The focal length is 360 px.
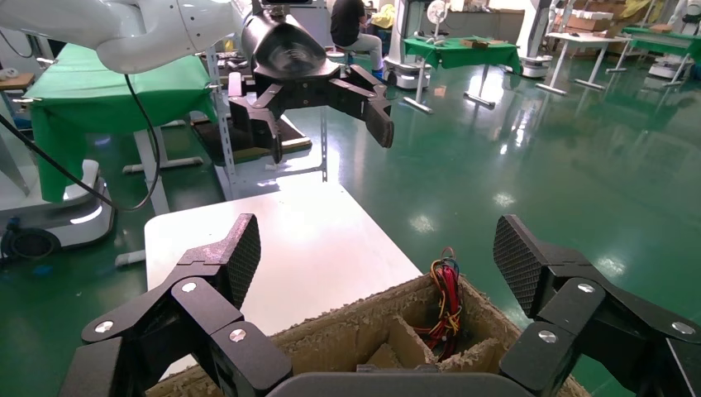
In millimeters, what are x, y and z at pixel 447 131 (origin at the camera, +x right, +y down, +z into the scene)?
(927, -712, 3543)

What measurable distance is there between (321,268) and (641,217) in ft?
8.08

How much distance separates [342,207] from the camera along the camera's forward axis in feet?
3.69

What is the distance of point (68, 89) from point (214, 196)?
41.75 inches

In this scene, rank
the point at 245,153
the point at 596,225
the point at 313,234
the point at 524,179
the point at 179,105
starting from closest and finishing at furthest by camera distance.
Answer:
the point at 313,234, the point at 179,105, the point at 245,153, the point at 596,225, the point at 524,179

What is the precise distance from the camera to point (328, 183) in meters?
1.23

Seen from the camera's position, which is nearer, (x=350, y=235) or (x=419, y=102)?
(x=350, y=235)

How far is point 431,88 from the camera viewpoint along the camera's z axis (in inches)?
187.45

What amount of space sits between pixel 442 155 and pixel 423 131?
1.746ft

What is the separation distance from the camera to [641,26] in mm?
6424

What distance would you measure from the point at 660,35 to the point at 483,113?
4.48m

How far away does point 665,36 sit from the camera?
5.80 metres

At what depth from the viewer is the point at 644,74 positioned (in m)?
5.88

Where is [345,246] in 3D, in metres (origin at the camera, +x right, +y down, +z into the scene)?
(-0.022, 0.114, 0.969)

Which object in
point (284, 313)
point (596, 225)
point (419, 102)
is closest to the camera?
point (284, 313)

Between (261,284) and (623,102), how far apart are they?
5.29m

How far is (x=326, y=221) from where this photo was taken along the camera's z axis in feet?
3.46

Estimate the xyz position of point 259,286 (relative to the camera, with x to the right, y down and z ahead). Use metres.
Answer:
(-0.217, 0.191, 0.829)

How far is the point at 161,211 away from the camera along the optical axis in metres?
1.62

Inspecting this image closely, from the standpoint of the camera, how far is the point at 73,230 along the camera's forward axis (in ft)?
5.65

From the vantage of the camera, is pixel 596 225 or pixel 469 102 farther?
pixel 469 102

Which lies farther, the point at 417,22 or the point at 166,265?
the point at 417,22

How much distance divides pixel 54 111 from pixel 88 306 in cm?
82.4
